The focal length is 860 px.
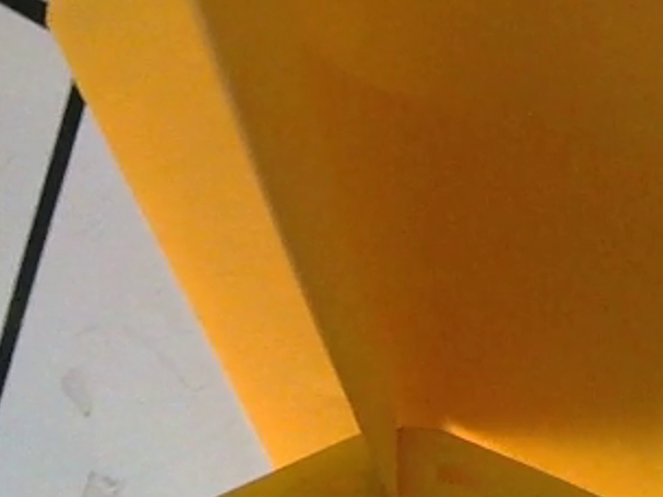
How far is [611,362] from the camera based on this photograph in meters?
0.088

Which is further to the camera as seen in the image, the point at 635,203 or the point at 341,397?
the point at 341,397

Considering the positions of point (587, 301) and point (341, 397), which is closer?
point (587, 301)

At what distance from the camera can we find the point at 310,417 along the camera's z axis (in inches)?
4.45

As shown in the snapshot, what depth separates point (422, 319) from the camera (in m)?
0.098

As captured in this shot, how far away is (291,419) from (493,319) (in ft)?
0.112

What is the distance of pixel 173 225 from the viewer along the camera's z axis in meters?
0.120

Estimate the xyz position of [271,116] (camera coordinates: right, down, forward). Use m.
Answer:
(-0.007, -0.016, 0.106)

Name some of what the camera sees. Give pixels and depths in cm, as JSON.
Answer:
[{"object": "paper", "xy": [509, 66], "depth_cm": 8.8}]

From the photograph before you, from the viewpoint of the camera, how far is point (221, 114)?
0.368 ft

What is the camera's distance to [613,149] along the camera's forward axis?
8.4 cm

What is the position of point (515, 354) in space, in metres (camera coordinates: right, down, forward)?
(0.020, 0.011, 0.094)

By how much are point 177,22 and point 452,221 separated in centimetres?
4.8

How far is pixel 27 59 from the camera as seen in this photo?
0.431 ft

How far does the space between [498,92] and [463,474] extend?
0.126 feet

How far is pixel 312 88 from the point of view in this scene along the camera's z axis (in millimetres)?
102

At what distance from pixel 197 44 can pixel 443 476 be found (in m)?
0.064

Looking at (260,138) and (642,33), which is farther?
(260,138)
